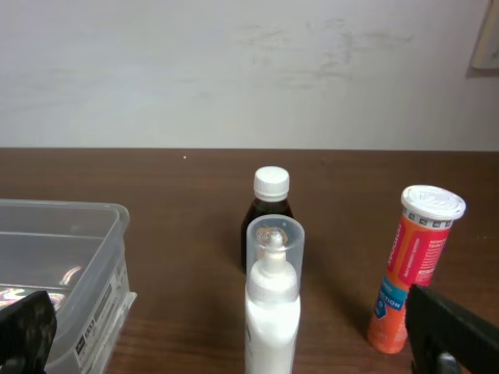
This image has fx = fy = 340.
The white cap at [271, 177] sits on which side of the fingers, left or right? Right
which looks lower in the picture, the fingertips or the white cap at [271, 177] The fingertips
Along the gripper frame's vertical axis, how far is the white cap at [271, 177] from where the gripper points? Down 42 millimetres
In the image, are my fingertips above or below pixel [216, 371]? Above
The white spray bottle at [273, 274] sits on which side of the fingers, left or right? Right
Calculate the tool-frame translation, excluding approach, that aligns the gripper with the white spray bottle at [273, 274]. Right 29 millimetres, down 43 millimetres
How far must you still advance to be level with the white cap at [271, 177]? 195 millimetres
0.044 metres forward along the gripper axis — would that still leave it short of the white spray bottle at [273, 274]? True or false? True
